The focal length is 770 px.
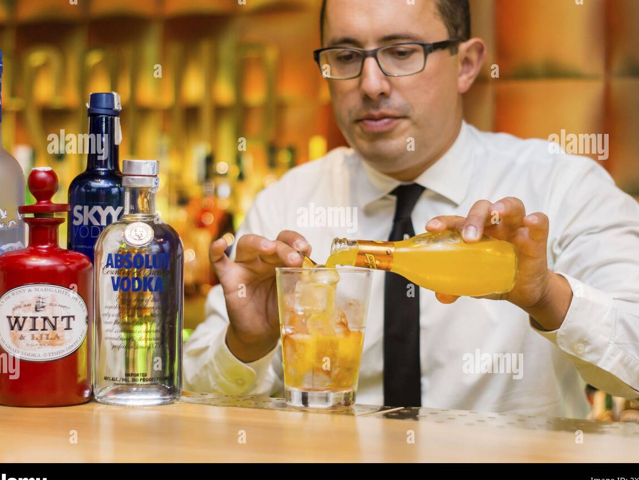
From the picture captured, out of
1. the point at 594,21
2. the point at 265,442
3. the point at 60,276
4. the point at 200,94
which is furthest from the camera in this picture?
the point at 200,94

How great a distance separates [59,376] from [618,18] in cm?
237

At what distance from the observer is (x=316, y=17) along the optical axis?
9.80 ft

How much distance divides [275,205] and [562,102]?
1233 millimetres

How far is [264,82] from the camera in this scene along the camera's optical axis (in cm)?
305

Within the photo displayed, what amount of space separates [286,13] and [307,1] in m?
0.09

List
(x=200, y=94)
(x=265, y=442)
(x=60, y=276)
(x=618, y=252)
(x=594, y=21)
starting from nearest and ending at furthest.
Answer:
(x=265, y=442)
(x=60, y=276)
(x=618, y=252)
(x=594, y=21)
(x=200, y=94)

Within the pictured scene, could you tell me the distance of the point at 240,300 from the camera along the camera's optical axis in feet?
4.18

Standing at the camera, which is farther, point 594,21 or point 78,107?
point 78,107

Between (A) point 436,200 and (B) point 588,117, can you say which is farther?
(B) point 588,117

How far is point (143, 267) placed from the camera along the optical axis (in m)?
0.98

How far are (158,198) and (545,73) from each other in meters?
1.59

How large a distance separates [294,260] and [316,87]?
6.61ft

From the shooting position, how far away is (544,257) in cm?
111

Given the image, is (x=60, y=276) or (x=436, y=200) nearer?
(x=60, y=276)

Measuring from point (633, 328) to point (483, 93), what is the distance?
1607 mm

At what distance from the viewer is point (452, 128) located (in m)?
1.88

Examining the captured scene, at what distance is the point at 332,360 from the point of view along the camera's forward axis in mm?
945

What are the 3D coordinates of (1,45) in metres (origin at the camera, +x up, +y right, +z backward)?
(0.85, -1.39, -3.39)

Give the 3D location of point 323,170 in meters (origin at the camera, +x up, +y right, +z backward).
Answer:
(0.19, 0.01, -2.11)

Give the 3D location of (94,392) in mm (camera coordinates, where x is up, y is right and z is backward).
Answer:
(-201, -297, -1018)

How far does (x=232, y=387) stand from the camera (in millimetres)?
1533

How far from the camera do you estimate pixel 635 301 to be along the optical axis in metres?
1.48
